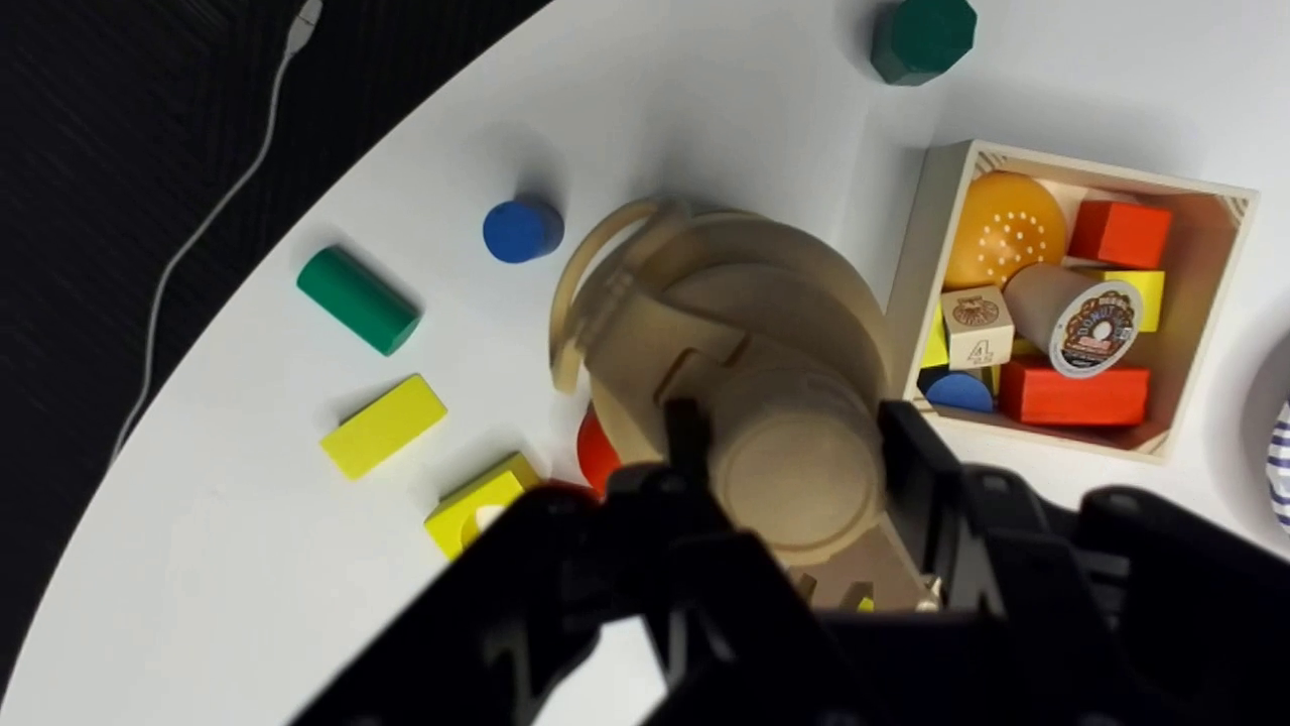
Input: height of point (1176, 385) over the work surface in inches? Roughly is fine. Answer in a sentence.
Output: Its height is 2 in.
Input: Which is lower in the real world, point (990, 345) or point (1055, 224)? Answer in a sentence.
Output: It's point (1055, 224).
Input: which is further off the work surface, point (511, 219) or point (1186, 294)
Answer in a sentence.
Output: It's point (511, 219).
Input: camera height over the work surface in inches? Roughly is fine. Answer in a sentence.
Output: It's 16 in up.
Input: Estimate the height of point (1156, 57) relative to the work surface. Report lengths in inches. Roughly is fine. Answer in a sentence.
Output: It's 0 in up.
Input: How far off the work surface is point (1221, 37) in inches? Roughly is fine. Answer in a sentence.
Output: It's 0 in up.
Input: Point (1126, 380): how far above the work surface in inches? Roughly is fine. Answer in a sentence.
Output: Its height is 2 in.
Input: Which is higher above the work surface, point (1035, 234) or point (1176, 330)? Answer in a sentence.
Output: It's point (1176, 330).
